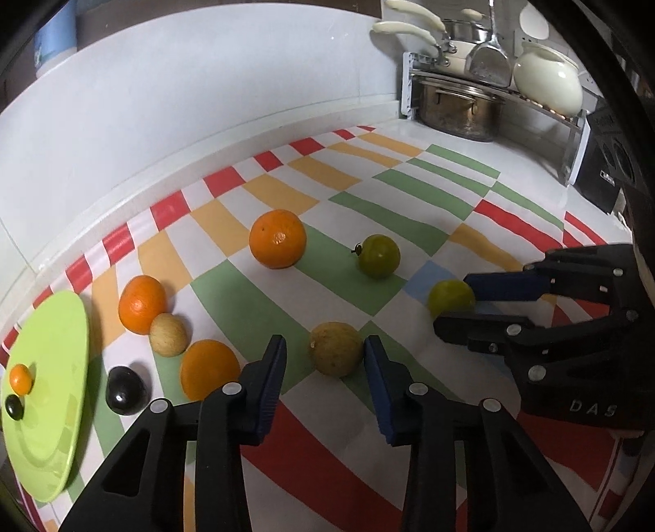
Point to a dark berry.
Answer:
(14, 407)

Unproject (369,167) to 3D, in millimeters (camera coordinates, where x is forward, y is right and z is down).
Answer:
(282, 55, -134)

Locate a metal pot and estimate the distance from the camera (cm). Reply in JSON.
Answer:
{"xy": [457, 109], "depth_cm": 35.4}

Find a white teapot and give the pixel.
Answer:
(547, 80)

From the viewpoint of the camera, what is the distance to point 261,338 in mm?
142

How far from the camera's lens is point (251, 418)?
0.220 ft

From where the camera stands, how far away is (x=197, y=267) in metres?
0.19

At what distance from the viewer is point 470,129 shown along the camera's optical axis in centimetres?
37.4

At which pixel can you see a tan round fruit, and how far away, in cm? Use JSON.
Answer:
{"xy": [337, 354], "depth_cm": 11.1}

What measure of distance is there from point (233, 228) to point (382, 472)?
0.22 m

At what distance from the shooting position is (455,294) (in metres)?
0.13

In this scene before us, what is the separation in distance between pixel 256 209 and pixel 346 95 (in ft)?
1.01

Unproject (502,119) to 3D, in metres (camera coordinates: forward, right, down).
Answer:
(0.431, 0.463, -0.412)

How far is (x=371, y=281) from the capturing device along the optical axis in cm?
16.5

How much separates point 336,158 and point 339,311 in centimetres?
23.4

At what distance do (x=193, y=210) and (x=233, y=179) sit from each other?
0.07 metres

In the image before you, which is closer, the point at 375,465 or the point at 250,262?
the point at 375,465

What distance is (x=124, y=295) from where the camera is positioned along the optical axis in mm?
130

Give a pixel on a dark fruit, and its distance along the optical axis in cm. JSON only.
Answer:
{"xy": [125, 390], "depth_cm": 9.7}

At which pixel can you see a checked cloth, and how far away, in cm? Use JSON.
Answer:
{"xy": [254, 311], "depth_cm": 15.5}

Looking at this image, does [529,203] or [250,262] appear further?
[529,203]

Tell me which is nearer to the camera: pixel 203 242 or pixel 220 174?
pixel 203 242

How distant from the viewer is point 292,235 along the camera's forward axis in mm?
162
